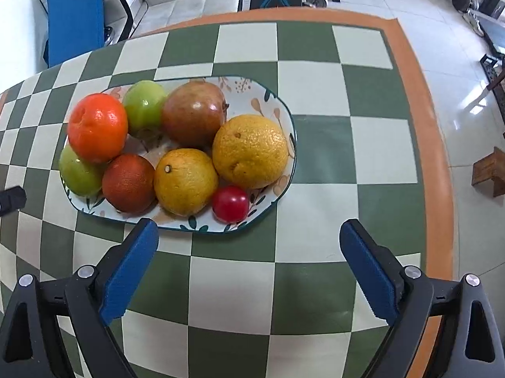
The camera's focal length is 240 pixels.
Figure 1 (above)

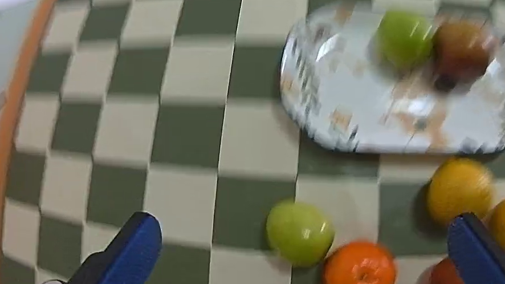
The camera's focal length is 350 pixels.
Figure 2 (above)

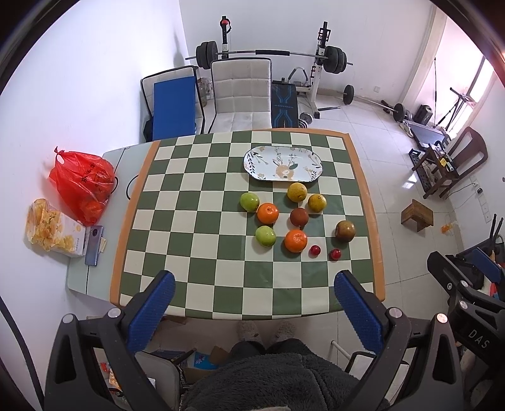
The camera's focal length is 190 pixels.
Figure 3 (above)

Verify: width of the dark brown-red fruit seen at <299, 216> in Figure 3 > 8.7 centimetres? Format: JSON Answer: {"answer": false}
